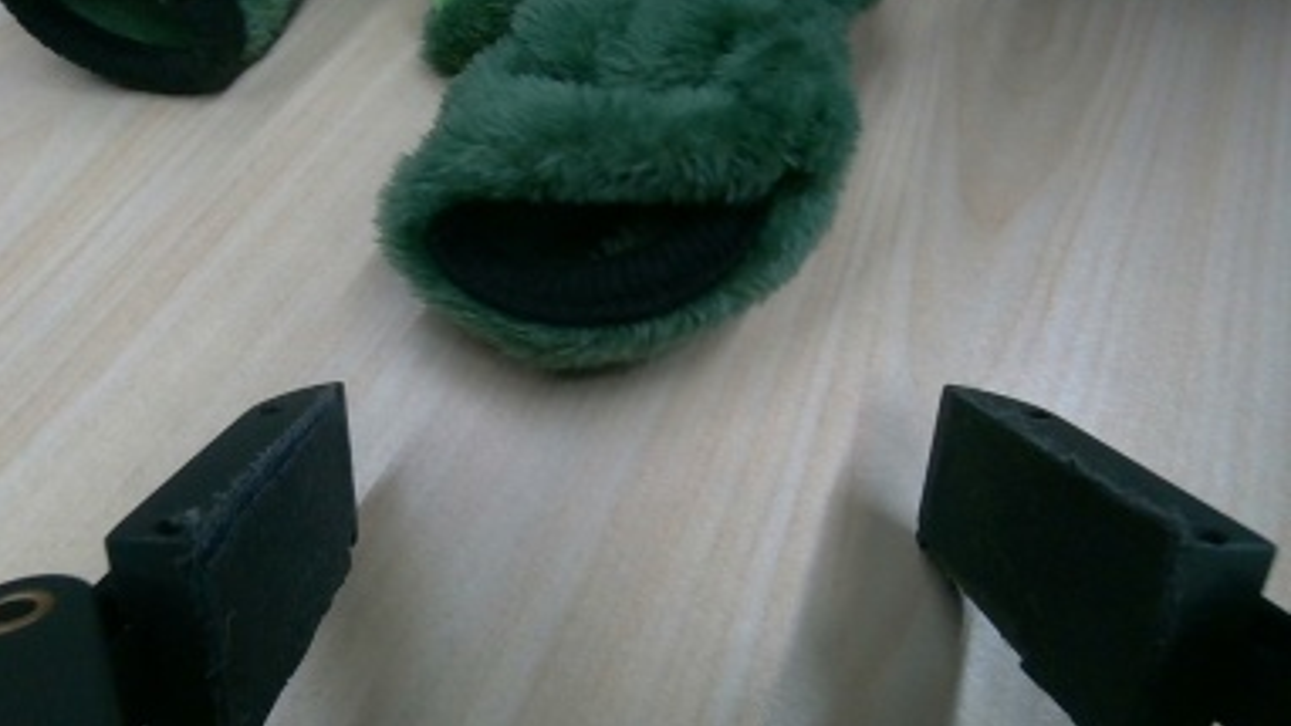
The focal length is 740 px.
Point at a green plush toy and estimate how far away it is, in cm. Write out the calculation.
Location: (606, 204)
Edges: (397, 172), (843, 172)
Span in the image = 843 - 397 = 446 px
True span ~ 6.2 cm
Distance = focal length * true span / span in the image = 740 * 6.2 / 446 = 10.3 cm
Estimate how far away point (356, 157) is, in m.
0.137
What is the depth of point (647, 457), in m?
0.109
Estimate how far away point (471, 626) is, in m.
0.098
